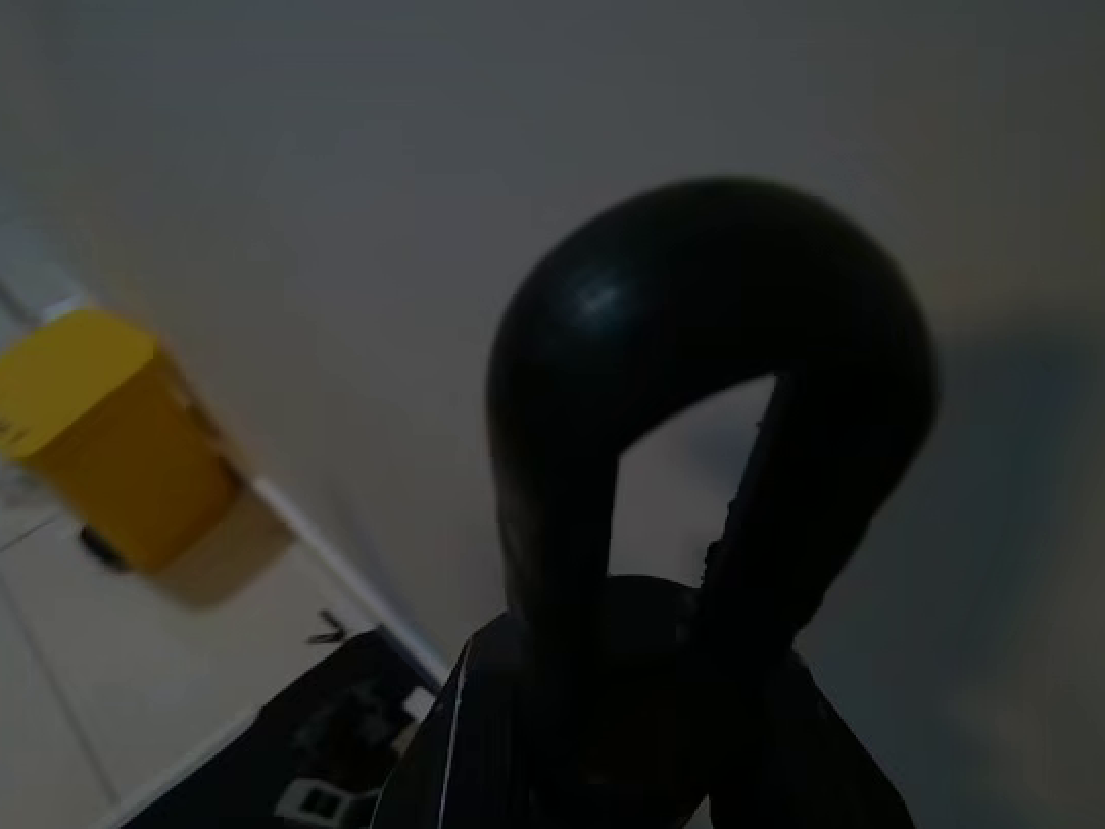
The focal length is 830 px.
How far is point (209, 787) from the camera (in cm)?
88.1
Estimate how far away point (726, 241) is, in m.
0.04
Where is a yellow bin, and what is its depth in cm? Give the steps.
Position in the image: (80, 403)
Opposite edges: (57, 491), (168, 365)
Apparent size = √((168 - 57)² + (491 - 365)²) = 168 px
Physical size ≈ 18.6 cm
Depth = focal length × physical size / apparent size = 830 × 18.6 / 168 = 91.9 cm
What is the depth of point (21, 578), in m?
1.09
